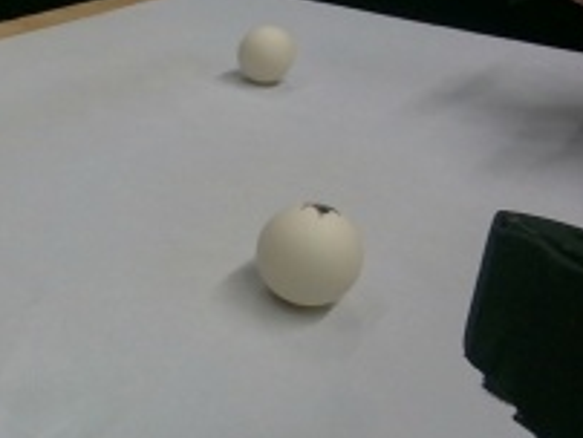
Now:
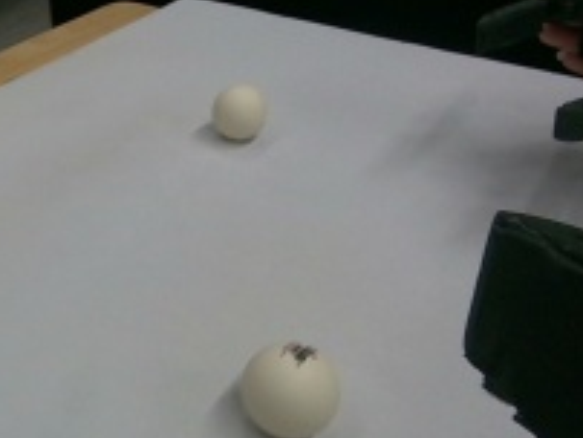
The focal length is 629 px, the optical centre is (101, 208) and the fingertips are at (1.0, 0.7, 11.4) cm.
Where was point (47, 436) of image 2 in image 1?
[48, 291]
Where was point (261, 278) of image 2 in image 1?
[281, 184]
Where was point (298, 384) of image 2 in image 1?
[320, 235]
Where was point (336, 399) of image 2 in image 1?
[359, 260]
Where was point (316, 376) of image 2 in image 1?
[338, 229]
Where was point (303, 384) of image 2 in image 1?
[325, 236]
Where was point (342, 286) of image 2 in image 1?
[366, 196]
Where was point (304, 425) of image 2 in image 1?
[324, 280]
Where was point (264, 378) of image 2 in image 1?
[282, 232]
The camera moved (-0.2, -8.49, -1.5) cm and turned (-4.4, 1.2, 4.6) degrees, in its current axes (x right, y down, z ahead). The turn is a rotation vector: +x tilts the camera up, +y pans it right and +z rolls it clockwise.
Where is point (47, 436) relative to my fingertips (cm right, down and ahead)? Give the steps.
Match in image 1: (48, 291)
Lens distortion: small
Without the rotation = (48, 291) rotated by (4.4, -1.2, -4.6) degrees = (40, 247)
Shift in y = 247 - 436 = -189 px
Pixels from centre = 247 - 208 = 39 px
Depth = (focal length * move down - pixels from centre * move ahead) / shift = (629 * (-8.49) - 39 * (-1.5)) / (-189) = (-5340.21 - (-58.5)) / (-189) = -5281.71 / (-189) = 27.9 cm
Right of the camera = (x - centre x) * depth / focal length = (47 - 101) * 27.9 / 629 = -2.4 cm
Down from the camera = (y - centre y) * depth / focal length = (436 - 208) * 27.9 / 629 = 10.1 cm
From the fingertips = (right, down, depth) - fingertips = (-2.4, 10.1, 27.9) - (1.0, 0.7, 11.4) = (-3.4, 9.4, 16.5) cm
Between the fingers? no
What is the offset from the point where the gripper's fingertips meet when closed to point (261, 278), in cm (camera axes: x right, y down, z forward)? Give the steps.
Match in image 1: (281, 184)
Lens distortion: small
Without the rotation = (281, 184) rotated by (4.4, -1.2, -4.6) degrees = (264, 122)
Shift in y = 122 - 278 = -156 px
Pixels from centre = 122 - 208 = -86 px
Depth = (focal length * move down - pixels from centre * move ahead) / shift = (629 * (-8.49) - (-86) * (-1.5)) / (-156) = (-5340.21 - 129) / (-156) = -5469.21 / (-156) = 35.1 cm
Right of the camera = (x - centre x) * depth / focal length = (261 - 101) * 35.1 / 629 = 8.9 cm
Down from the camera = (y - centre y) * depth / focal length = (278 - 208) * 35.1 / 629 = 3.9 cm
From the fingertips = (right, down, depth) - fingertips = (8.9, 3.9, 35.1) - (1.0, 0.7, 11.4) = (7.9, 3.2, 23.7) cm
Between the fingers? no
